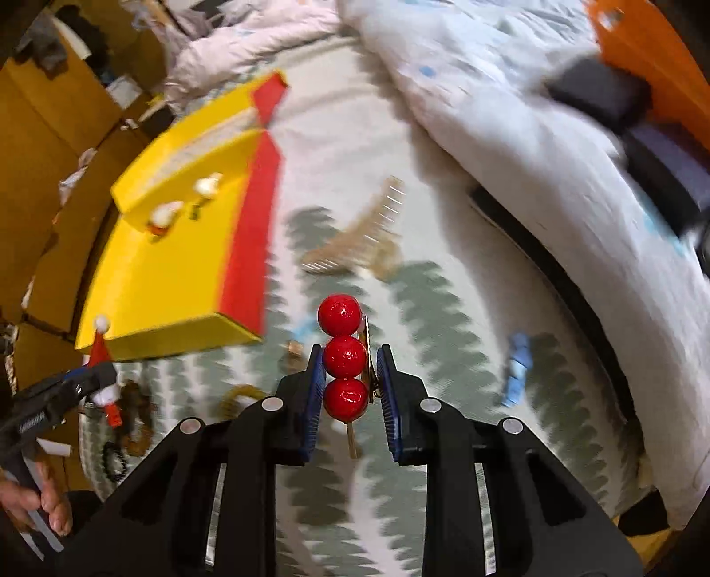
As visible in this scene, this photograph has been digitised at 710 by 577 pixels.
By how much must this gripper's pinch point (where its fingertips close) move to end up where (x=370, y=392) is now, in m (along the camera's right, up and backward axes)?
(0.008, -0.012, 0.010)

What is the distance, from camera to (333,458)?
0.169 metres

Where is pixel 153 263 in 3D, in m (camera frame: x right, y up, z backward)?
(-0.287, 0.032, -0.326)

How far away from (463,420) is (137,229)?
1.823 feet

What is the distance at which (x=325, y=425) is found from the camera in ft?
0.589

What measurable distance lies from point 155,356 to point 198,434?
0.927 feet

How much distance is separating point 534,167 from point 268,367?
24.6 cm

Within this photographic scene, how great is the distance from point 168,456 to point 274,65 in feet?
2.732

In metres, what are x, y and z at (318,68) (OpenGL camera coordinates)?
(-0.071, 0.481, -0.467)

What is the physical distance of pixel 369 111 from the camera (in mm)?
326

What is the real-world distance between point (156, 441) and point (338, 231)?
1.023 feet

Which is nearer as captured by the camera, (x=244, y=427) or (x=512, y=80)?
(x=244, y=427)

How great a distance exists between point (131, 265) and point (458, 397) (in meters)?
0.503

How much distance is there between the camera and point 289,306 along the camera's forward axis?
0.224 m

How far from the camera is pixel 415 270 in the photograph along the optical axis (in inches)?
8.48

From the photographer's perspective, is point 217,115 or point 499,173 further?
point 217,115

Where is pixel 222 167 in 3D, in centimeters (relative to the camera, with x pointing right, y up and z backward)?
(-17.8, 16.5, -32.9)

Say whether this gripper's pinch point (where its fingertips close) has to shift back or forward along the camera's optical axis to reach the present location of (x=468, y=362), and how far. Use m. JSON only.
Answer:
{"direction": "forward", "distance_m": 0.046}

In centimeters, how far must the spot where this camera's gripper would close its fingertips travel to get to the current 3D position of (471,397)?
9.6

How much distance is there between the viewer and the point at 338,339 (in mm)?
118

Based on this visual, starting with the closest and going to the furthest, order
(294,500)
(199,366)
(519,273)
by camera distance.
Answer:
(294,500), (519,273), (199,366)

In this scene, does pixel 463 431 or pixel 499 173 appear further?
pixel 499 173

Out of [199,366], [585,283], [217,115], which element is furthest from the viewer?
[217,115]

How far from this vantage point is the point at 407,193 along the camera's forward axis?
254 millimetres

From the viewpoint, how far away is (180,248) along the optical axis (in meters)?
0.312

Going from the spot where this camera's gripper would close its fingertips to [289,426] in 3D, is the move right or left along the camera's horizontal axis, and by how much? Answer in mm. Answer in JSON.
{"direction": "left", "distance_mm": 19}

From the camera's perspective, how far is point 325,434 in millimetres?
178
